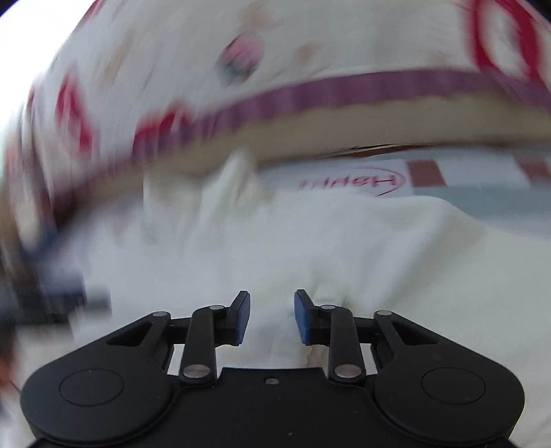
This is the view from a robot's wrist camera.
The spot at (313, 133) has a depth from the camera of 37.9 cm.
The camera sees the spot at (238, 388) at a depth of 5.1 cm.
The sheet at (351, 183) appears at a camera distance of 31.1 cm.
Between the sheet at (351, 183) and the spot at (313, 133), the distance is 12.2 cm.
The estimated depth of the spot at (411, 143) from the camera is 33.4 cm.
A string stretched from the spot at (390, 149) to the spot at (482, 149) would measure 15.0 cm.
The estimated depth of the spot at (314, 95) from the camera is 33.2 cm.
The spot at (190, 198) lies at roughly 37.5 cm from the camera.
